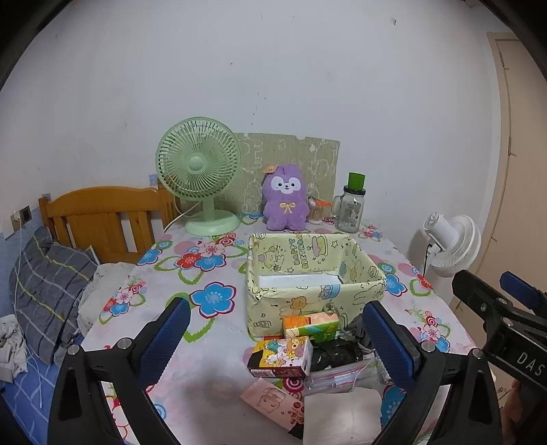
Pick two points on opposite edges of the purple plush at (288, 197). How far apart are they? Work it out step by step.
Physical size ≈ 12.5 cm
Edges: (265, 199), (306, 196)
Size in pixels = √((306 - 265)² + (199 - 196)²) = 41 px
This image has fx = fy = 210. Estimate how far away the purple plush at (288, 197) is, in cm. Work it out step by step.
Depth = focal length · physical size / size in pixels = 210 · 12.5 / 41 = 64.0 cm
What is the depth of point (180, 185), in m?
0.471
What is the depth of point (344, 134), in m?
0.640
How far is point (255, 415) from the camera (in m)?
0.179
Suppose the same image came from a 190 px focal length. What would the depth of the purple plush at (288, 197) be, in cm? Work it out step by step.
Depth = focal length · physical size / size in pixels = 190 · 12.5 / 41 = 57.9 cm
